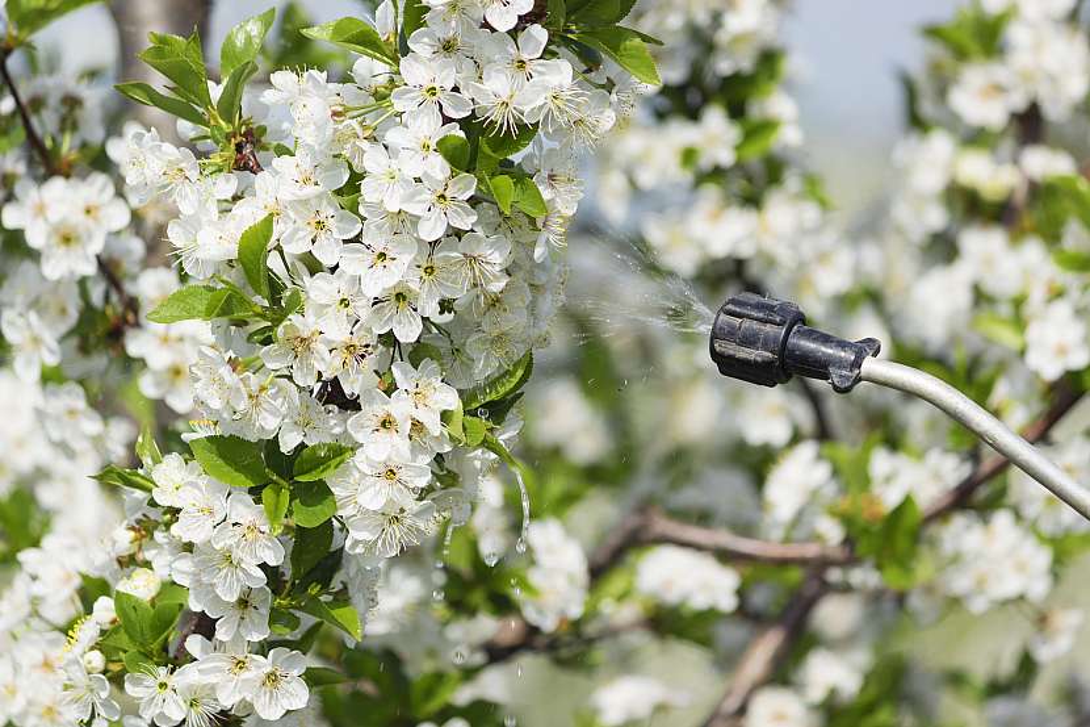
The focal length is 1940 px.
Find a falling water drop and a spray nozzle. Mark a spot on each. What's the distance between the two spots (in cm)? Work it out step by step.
Falling water drop: pixel (525, 513), depth ≈ 76.7 cm
Spray nozzle: pixel (782, 345), depth ≈ 74.4 cm
Offset across the image ≈ 11.8 cm
Depth offset = 76.7 - 74.4 = 2.3 cm
Total distance = √(offset across the image² + depth offset²) = √(11.8² + 2.3²) = 12.0 cm
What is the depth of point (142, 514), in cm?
77.2
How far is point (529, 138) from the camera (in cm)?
72.0
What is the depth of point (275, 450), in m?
0.725
